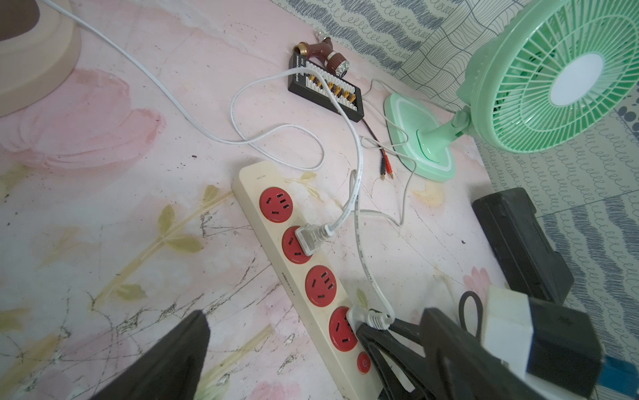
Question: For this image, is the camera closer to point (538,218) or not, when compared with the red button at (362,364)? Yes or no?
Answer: no

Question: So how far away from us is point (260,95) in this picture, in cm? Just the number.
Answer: 32.1

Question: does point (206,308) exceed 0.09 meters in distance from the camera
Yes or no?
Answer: yes

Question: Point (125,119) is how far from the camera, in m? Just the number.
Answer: 0.219

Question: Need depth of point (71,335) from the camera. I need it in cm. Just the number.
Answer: 15.2

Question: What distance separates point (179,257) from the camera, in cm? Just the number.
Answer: 20.0

